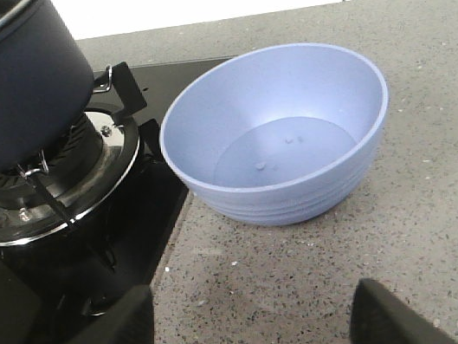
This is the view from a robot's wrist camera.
Would moving the gripper 45 cm in its pointing direction leave it still before the bowl at (271, 136)?
no
Would moving the gripper 40 cm in its pointing direction leave it still before the pot at (34, 74)?
no
What lateral and vertical jog brings the TCP onto the line toward the pot at (34, 74)?
Move 14.9 cm to the left and 4.7 cm up.
to reach the bowl at (271, 136) do the jaws go right?
yes
